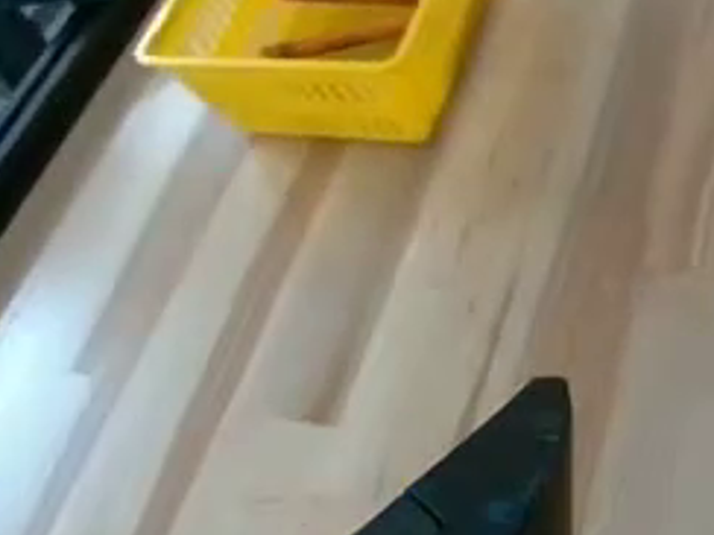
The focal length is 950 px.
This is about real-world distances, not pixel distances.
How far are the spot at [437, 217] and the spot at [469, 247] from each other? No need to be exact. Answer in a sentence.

They're about 20 mm apart.

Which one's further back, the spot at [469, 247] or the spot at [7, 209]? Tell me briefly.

The spot at [7, 209].

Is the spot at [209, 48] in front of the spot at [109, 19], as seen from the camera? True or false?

True.

